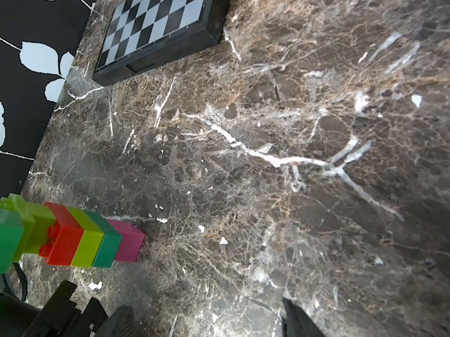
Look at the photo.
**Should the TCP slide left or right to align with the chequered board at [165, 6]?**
left

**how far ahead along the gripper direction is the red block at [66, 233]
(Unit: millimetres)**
103 millimeters

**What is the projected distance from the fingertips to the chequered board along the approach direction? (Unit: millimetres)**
344 millimeters

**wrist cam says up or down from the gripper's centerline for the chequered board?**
up

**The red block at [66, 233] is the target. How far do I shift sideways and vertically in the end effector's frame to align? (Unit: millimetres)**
left 119 millimeters and down 49 millimeters

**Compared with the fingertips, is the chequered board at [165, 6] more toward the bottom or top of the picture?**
top

